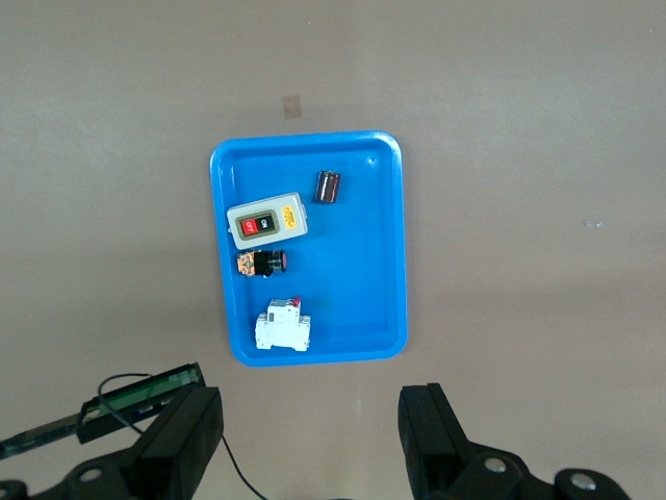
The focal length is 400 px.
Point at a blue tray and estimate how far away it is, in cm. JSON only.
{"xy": [346, 271], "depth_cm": 60.7}
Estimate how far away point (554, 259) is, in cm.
60.9
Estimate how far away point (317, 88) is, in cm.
55.8
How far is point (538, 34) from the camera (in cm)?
54.7
